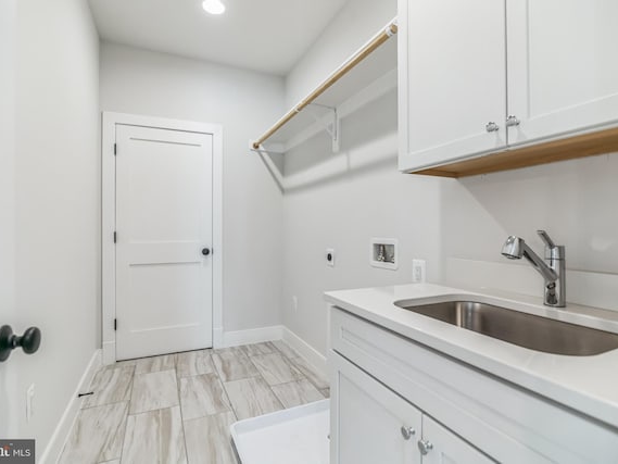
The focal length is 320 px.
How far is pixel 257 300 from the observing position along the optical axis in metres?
3.16

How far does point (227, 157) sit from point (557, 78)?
2.65 meters

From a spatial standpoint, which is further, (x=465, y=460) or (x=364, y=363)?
(x=364, y=363)

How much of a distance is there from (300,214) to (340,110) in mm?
986

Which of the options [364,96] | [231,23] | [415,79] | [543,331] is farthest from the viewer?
[231,23]

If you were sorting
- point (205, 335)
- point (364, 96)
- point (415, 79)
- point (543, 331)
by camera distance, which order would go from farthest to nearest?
point (205, 335) → point (364, 96) → point (415, 79) → point (543, 331)

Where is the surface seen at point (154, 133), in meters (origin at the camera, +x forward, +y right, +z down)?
(2.78, -1.33, -0.85)

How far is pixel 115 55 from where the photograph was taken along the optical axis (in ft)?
8.77

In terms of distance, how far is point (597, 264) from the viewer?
960 mm

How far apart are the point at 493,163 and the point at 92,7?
9.06ft

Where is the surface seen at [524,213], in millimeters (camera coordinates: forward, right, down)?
(1144, 754, -65)

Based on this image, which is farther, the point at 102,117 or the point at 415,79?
the point at 102,117

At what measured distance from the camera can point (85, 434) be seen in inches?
68.8

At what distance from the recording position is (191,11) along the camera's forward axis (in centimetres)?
226

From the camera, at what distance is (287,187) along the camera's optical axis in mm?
3153

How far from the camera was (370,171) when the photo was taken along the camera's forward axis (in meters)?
1.95

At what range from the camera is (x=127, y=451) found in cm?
161

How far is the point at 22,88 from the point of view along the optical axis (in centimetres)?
123

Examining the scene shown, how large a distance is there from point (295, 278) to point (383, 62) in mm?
1897

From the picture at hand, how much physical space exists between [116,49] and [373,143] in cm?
233

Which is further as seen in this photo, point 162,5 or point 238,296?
point 238,296

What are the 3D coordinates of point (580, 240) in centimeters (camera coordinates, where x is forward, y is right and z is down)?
(100, 83, 3)

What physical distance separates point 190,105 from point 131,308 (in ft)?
6.01
